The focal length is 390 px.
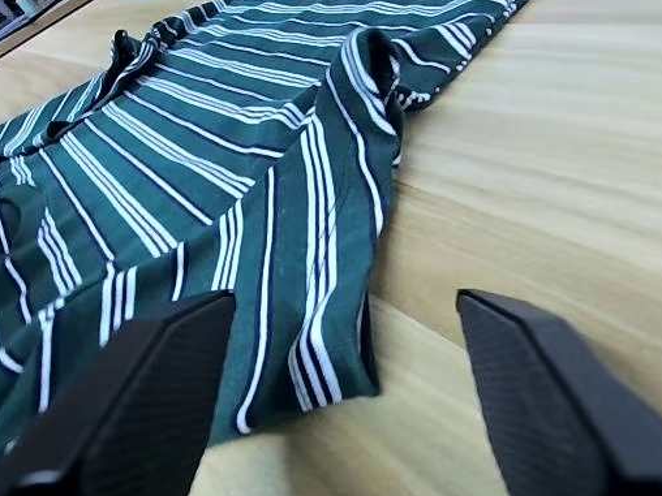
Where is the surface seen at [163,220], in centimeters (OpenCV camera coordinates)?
(-7.4, -1.2, 17.9)

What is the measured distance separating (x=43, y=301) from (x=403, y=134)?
0.531 ft

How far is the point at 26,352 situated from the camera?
0.13m

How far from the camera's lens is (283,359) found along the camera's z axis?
108 millimetres

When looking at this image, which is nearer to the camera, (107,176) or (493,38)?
(493,38)

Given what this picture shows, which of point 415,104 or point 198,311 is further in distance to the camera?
point 415,104

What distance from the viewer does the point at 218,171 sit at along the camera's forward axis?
7.47 inches

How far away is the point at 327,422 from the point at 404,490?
25mm

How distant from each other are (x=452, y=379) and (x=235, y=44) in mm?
295

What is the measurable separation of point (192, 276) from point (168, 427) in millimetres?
81

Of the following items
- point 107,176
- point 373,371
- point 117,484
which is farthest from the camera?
point 107,176

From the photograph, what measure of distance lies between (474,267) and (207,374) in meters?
0.07

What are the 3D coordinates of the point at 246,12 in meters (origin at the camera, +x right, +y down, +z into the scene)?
(-0.070, -0.198, 0.345)

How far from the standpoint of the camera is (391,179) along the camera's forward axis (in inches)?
5.27

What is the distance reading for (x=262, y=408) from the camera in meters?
0.10

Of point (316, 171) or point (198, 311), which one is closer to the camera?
point (198, 311)

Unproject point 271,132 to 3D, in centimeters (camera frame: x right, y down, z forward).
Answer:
(-2.8, -5.4, 19.0)

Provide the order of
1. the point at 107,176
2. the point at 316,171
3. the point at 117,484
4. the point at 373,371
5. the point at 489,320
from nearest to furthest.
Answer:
the point at 117,484, the point at 489,320, the point at 373,371, the point at 316,171, the point at 107,176

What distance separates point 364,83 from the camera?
0.15m

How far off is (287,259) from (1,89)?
0.67 meters

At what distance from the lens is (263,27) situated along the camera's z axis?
0.987ft

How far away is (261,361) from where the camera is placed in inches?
4.31

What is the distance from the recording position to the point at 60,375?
129 millimetres
